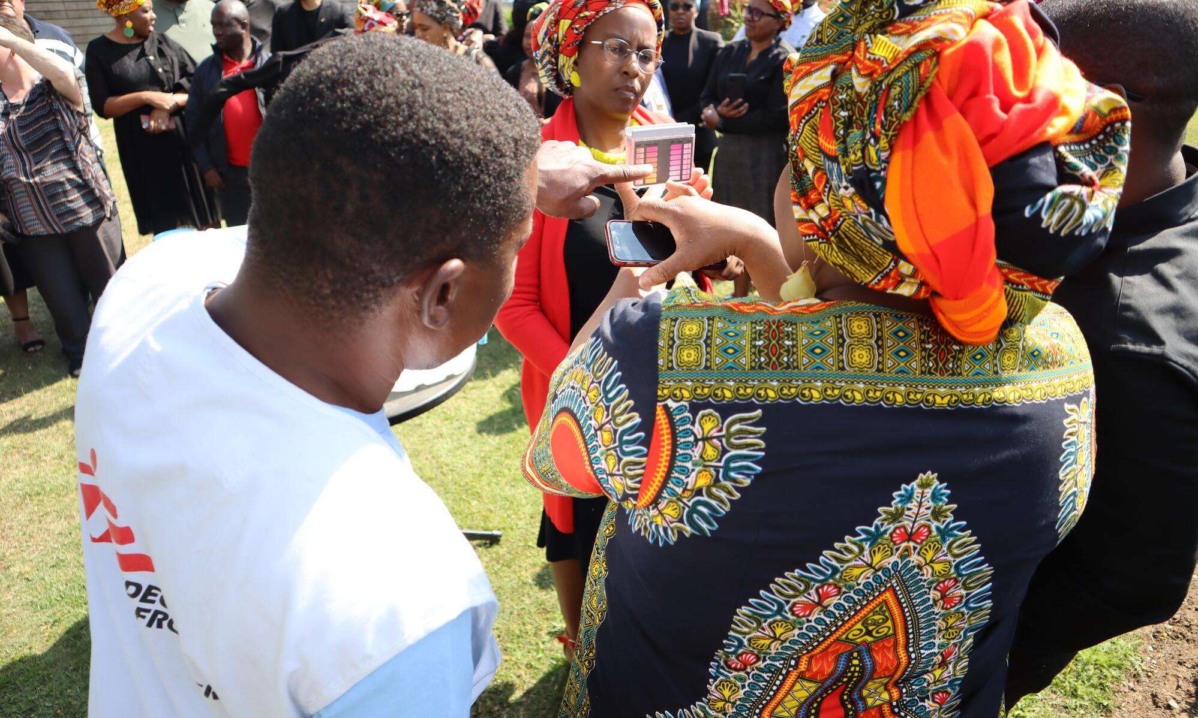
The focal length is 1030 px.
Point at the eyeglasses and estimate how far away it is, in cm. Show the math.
Location: (627, 51)
Opposite edges: (591, 41), (660, 65)
Span in the image = √((660 - 591)² + (65 - 41)²) = 73 px
Real span ≈ 13.3 cm
Distance = focal length · real span / span in the image = 1030 · 13.3 / 73 = 187.7 cm
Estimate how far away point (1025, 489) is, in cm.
108.1
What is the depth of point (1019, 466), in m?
1.071
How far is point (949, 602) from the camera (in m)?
1.125
